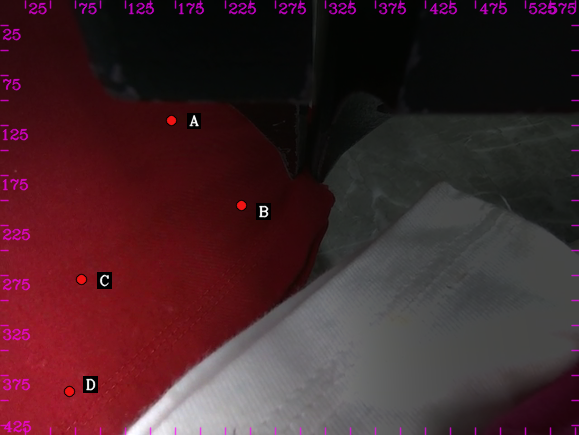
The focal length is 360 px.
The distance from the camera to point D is 0.14 m.
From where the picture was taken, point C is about 0.16 m away.
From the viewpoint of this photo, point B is 0.17 m away.
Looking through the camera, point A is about 0.18 m away.
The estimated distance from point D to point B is 0.11 m.
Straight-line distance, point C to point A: 0.09 m.
